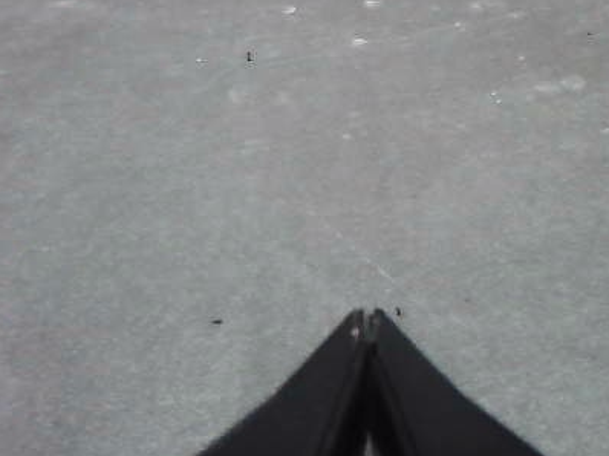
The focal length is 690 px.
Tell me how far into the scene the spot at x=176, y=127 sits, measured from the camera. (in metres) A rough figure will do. It's roughly 0.41 metres from the lens.
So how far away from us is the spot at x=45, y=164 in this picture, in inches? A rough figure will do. 15 inches from the camera.
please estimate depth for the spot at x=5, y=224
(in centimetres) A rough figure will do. The depth is 35 centimetres.
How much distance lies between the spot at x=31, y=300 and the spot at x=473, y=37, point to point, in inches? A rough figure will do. Looks like 13 inches.
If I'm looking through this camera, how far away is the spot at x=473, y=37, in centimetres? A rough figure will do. Roughly 48 centimetres from the viewpoint.
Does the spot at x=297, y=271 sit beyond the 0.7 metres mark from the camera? no
